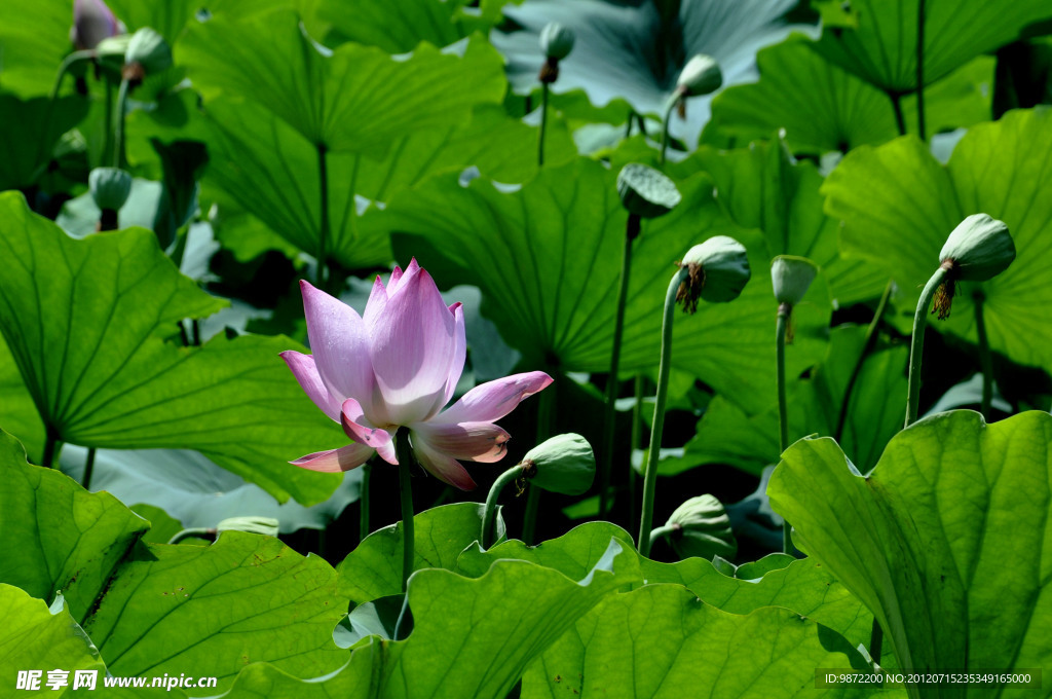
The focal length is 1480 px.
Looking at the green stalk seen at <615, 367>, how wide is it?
9 millimetres
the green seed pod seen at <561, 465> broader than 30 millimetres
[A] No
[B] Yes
B
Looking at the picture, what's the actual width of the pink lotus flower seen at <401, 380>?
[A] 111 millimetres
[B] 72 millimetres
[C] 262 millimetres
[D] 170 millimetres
D
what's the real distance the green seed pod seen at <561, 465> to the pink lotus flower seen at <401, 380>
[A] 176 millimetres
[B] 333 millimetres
A
